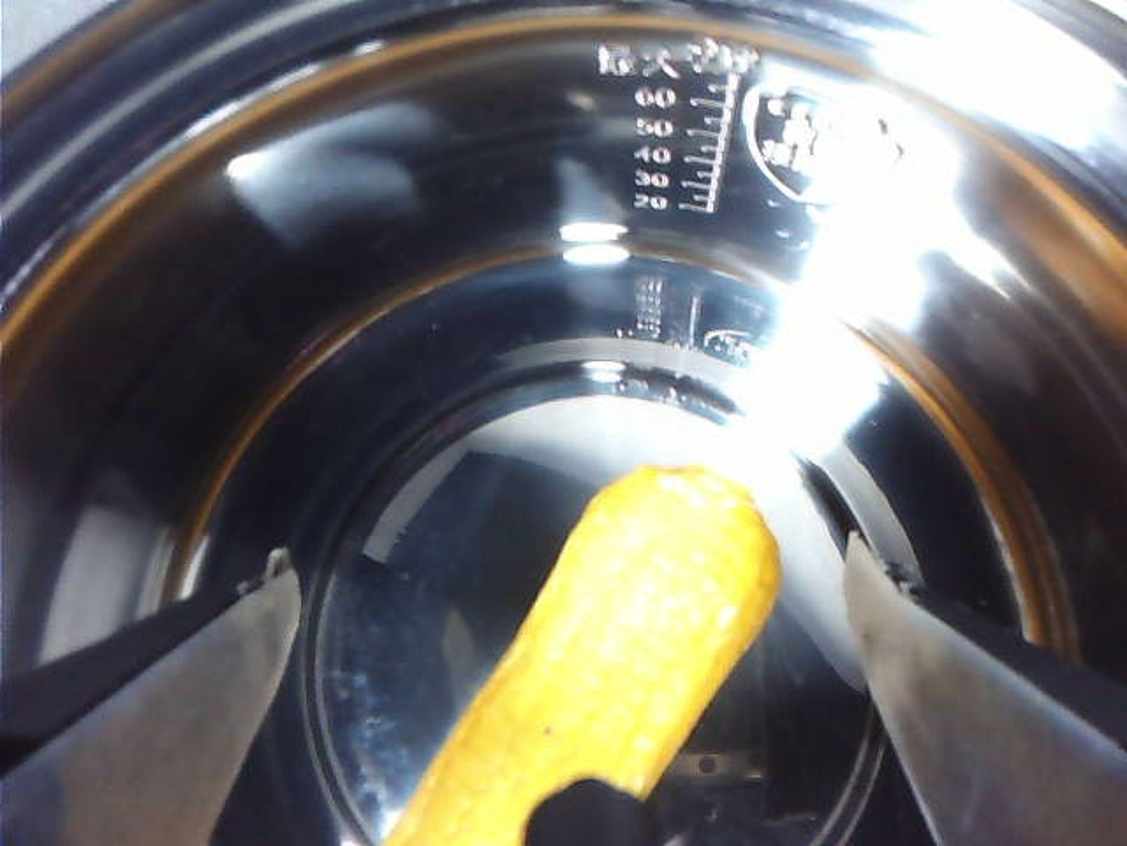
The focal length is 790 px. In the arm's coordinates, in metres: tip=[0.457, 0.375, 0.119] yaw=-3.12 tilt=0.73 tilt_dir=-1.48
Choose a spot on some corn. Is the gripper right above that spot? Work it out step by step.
Corn: pixel (617, 651)
Spot straight below the gripper: (580, 587)
Error right in the picture ≈ 0.007 m
Error up in the picture ≈ -0.011 m
Picture right, in the arm's axes = (cos(yaw), sin(yaw)) = (cos(-3.12), sin(-3.12)) = (-1.000, -0.022)
Picture up, in the arm's axes = (-sin(yaw), cos(yaw)) = (0.022, -1.000)
Move = error right × picture right + error up × picture up = 0.007 × (-1.000, -0.022) + (-0.011) × (0.022, -1.000) = (-0.007, 0.011) m
Goal = tip + move = (0.457, 0.375) + (-0.007, 0.011) = (0.450, 0.386) m
Length of the move = √((-0.007)² + 0.011²) = 0.013 m
Lined up (within 0.02 m)? 0.013 < 0.02, so yes
